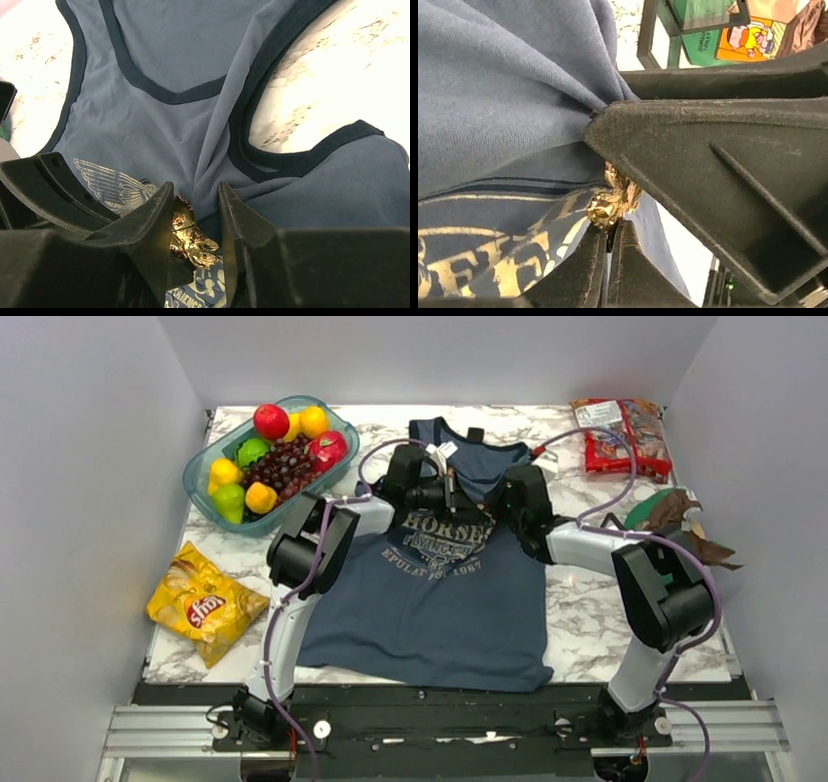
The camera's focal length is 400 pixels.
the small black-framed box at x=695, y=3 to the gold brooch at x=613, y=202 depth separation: 24.3 cm.
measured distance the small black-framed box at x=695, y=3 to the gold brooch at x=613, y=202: 29.7 cm.
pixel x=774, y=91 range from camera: 14.7 cm.
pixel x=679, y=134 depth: 11.3 cm.
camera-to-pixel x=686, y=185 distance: 11.9 cm.
